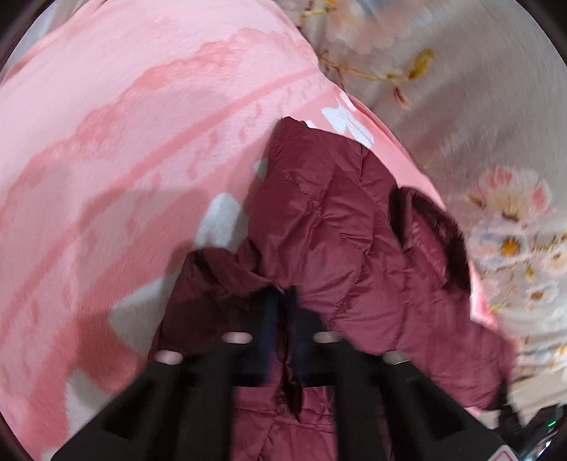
At what distance from the camera does the surface at (239,316) appear? Report lengths in centimeters. Format: JSON
Answer: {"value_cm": 10.8}
At what distance from the camera does the surface at (182,195) appear? Report lengths in centimeters. Format: JSON
Answer: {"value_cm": 13.8}
At what distance from the camera does the surface at (341,269) appear? Report lengths in centimeters. Format: JSON
Answer: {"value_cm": 13.5}
At what distance from the camera does the surface at (145,103) appear? Report lengths in centimeters. Format: JSON
Answer: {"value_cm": 12.7}
At what distance from the camera does the surface at (267,296) appear? Report lengths in centimeters. Format: JSON
Answer: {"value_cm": 10.5}
At what distance from the camera does the surface at (268,279) appear? Report lengths in centimeters. Format: JSON
Answer: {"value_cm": 10.9}
I'd like the distance from the camera to the surface at (315,408). Report lengths in centimeters. Format: JSON
Answer: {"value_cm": 11.1}
